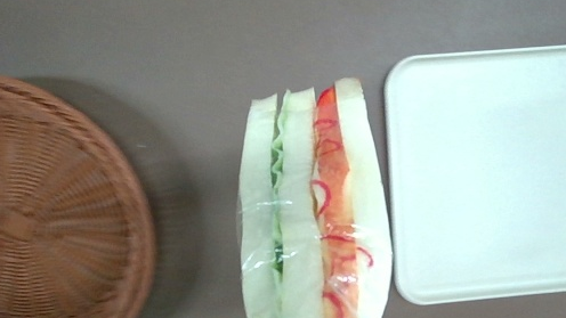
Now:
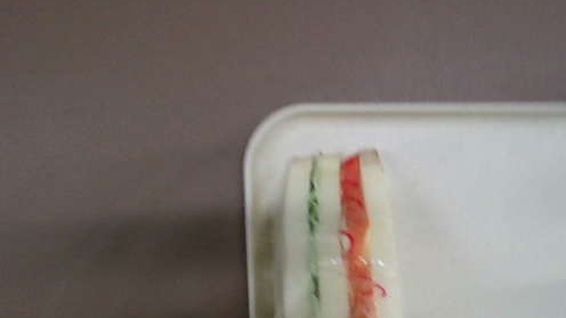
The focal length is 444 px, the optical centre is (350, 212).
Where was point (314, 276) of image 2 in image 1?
moved
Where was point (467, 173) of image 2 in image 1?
[503, 88]
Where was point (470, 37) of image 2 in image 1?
[505, 9]
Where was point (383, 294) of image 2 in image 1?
moved
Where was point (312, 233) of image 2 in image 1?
moved
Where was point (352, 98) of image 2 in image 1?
[440, 49]
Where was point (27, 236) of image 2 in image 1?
hidden
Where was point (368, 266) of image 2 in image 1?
moved
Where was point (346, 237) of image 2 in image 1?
moved
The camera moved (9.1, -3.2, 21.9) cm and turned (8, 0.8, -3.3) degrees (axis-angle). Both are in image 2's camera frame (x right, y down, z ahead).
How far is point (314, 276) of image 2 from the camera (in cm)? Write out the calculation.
Match in image 1: it moved, so can't triangulate
Depth: about 18.1 cm
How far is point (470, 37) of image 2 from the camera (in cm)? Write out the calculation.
Match in image 1: (505, 9)
Lens distortion: small
Without the rotation = (505, 9) rotated by (-8, -0.8, 3.3) degrees = (500, 89)
Shift in y = 89 - 37 = 52 px
Pixels from centre = 89 - 212 = -123 px
Depth = (focal length * move down - pixels from centre * move ahead) / shift = (444 * (-3.2) - (-123) * 21.9) / 52 = (-1420.8 - (-2693.7)) / 52 = 1272.9 / 52 = 24.5 cm
